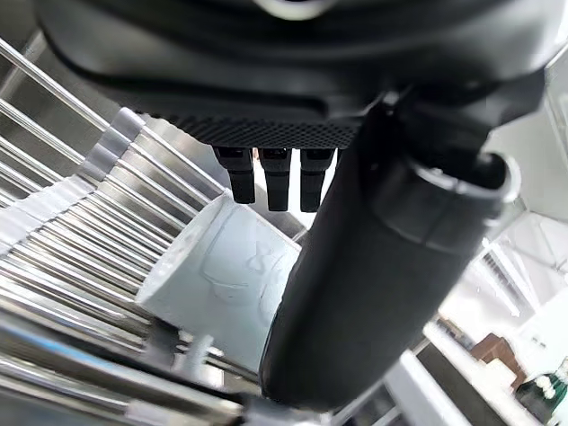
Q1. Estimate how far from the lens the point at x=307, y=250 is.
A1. Roughly 69 mm

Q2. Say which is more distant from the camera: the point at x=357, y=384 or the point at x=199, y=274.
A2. The point at x=199, y=274

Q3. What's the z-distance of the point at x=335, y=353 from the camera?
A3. Roughly 68 mm

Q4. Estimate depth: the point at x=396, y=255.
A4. Roughly 50 mm

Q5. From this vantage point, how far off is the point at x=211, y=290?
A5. Roughly 134 mm

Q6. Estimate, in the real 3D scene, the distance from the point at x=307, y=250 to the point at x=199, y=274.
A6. Roughly 82 mm

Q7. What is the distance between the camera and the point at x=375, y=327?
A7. Roughly 60 mm

